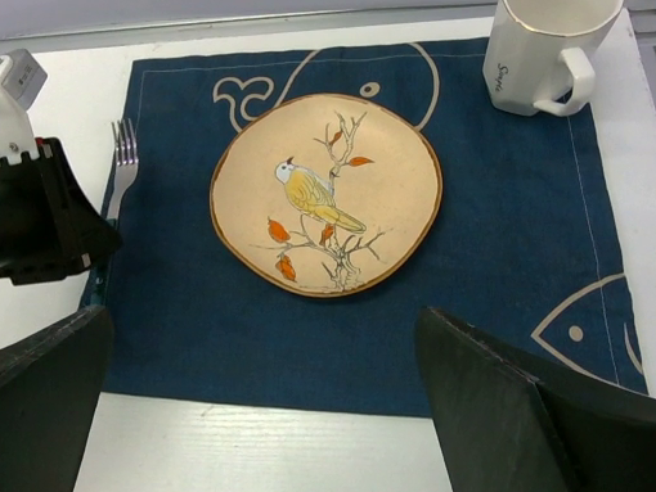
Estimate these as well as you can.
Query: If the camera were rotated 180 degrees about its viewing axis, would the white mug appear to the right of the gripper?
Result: no
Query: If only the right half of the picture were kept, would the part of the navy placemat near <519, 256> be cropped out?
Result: no
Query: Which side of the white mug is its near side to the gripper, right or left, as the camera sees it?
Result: left
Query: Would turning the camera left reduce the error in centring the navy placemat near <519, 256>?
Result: no
